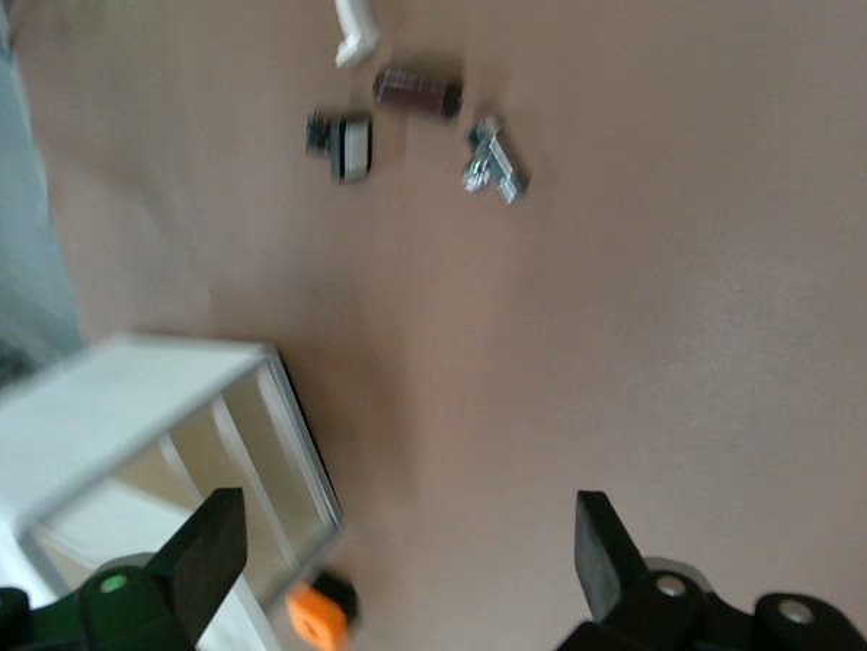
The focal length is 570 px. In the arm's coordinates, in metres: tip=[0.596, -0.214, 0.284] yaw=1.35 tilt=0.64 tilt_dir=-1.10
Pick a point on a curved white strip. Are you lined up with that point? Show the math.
Curved white strip: pixel (349, 2)
Where the gripper would land if lowered vertically: (637, 226)
Gap right in the image ≈ -0.216 m
Gap up in the image ≈ 0.142 m
Image right, in the arm's axes = (cos(yaw), sin(yaw)) = (cos(1.35), sin(1.35)) = (0.219, 0.976)
Image up, in the arm's axes = (-sin(yaw), cos(yaw)) = (-0.976, 0.219)
Move = gap right · image right + gap up · image up = -0.216 · (0.219, 0.976) + 0.142 · (-0.976, 0.219) = (-0.186, -0.180) m
New position = tip + move = (0.596, -0.214) + (-0.186, -0.180) = (0.410, -0.394) m
Length of the move = √((-0.186)² + (-0.180)²) = 0.259 m
Lined up (within 0.02 m)? 0.259 ≥ 0.02, so no
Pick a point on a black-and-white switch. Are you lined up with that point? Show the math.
Black-and-white switch: pixel (341, 143)
Where the gripper would land if lowered vertically: (637, 226)
Gap right in the image ≈ -0.230 m
Gap up in the image ≈ 0.043 m
Image right, in the arm's axes = (cos(yaw), sin(yaw)) = (cos(1.35), sin(1.35)) = (0.219, 0.976)
Image up, in the arm's axes = (-sin(yaw), cos(yaw)) = (-0.976, 0.219)
Move = gap right · image right + gap up · image up = -0.230 · (0.219, 0.976) + 0.043 · (-0.976, 0.219) = (-0.092, -0.215) m
New position = tip + move = (0.596, -0.214) + (-0.092, -0.215) = (0.504, -0.429) m
Length of the move = √((-0.092)² + (-0.215)²) = 0.234 m
Lined up (within 0.02 m)? 0.234 ≥ 0.02, so no
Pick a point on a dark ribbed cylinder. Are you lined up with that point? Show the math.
Dark ribbed cylinder: pixel (418, 91)
Where the gripper would land if lowered vertically: (637, 226)
Gap right in the image ≈ -0.157 m
Gap up in the image ≈ 0.085 m
Image right, in the arm's axes = (cos(yaw), sin(yaw)) = (cos(1.35), sin(1.35)) = (0.219, 0.976)
Image up, in the arm's axes = (-sin(yaw), cos(yaw)) = (-0.976, 0.219)
Move = gap right · image right + gap up · image up = -0.157 · (0.219, 0.976) + 0.085 · (-0.976, 0.219) = (-0.117, -0.135) m
New position = tip + move = (0.596, -0.214) + (-0.117, -0.135) = (0.479, -0.349) m
Length of the move = √((-0.117)² + (-0.135)²) = 0.179 m
Lined up (within 0.02 m)? 0.179 ≥ 0.02, so no
